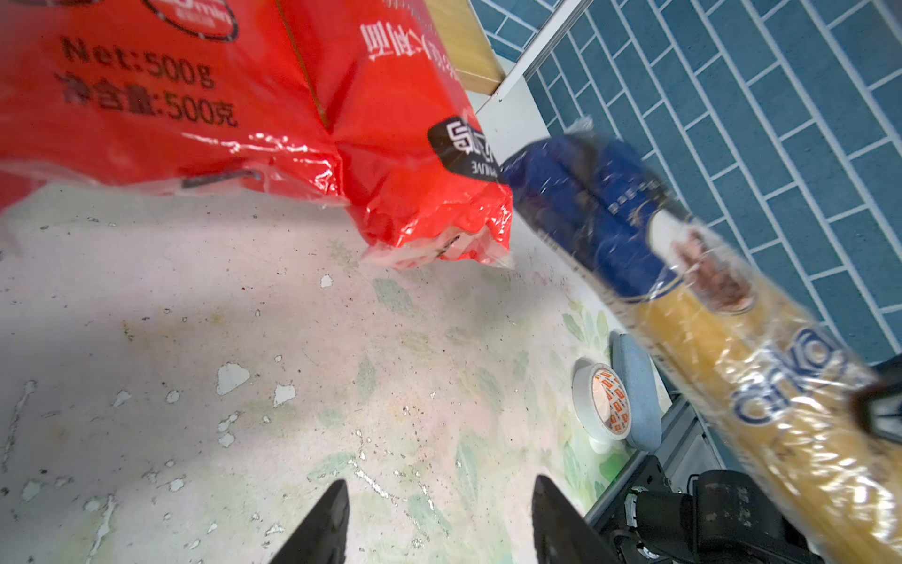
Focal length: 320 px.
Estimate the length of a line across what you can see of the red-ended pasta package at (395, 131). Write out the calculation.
Physical size ≈ 5.5 cm
Edges: (339, 150), (470, 106)
Size in the image = √((470 - 339)² + (150 - 106)²) = 138 px
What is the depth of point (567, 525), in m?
0.071
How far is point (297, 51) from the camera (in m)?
0.118
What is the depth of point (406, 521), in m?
0.248
